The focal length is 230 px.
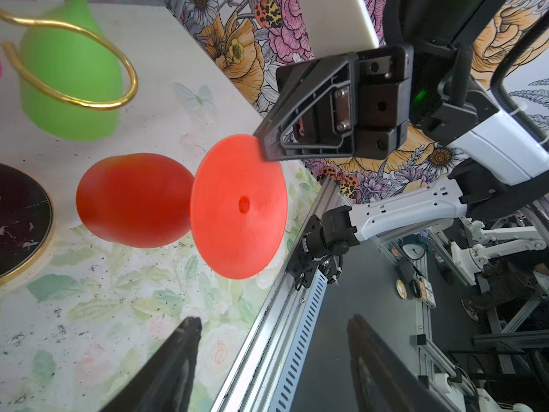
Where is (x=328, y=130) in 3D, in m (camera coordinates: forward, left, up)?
(0.171, -0.040, 0.053)

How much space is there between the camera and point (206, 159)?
0.109 metres

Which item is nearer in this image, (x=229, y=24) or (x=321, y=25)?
(x=321, y=25)

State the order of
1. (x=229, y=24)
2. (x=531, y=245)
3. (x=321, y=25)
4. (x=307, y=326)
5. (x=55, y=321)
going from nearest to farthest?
(x=321, y=25)
(x=55, y=321)
(x=307, y=326)
(x=229, y=24)
(x=531, y=245)

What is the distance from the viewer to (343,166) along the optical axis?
2.585 ft

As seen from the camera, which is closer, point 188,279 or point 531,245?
point 188,279

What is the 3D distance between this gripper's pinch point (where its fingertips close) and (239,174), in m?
0.075

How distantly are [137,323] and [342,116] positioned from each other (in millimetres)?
365

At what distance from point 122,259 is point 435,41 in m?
0.446

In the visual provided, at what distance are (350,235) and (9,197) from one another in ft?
1.726

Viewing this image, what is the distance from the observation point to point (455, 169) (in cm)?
39.9

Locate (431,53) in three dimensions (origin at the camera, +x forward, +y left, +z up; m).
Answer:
(0.193, -0.133, 0.121)

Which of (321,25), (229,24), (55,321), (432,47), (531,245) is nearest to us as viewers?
(321,25)

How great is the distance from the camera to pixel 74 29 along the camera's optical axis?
0.124 metres

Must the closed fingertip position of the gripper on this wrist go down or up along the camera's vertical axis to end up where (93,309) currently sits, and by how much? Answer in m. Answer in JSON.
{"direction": "down", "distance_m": 0.080}

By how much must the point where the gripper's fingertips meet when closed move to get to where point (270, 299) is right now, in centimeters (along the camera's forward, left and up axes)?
(38.2, 0.8, -13.0)

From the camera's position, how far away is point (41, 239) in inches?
11.48

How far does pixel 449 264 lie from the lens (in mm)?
1160

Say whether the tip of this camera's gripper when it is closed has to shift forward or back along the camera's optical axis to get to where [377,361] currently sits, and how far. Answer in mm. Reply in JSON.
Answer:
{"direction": "back", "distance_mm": 19}

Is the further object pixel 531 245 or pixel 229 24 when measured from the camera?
pixel 531 245

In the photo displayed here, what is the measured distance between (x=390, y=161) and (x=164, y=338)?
2.325ft

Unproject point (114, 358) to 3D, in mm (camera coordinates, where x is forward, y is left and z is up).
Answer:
(304, 205, -184)

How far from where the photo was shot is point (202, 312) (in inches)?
15.38

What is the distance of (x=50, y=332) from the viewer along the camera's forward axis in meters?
0.280

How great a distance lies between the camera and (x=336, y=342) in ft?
1.746

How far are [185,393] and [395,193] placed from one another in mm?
807
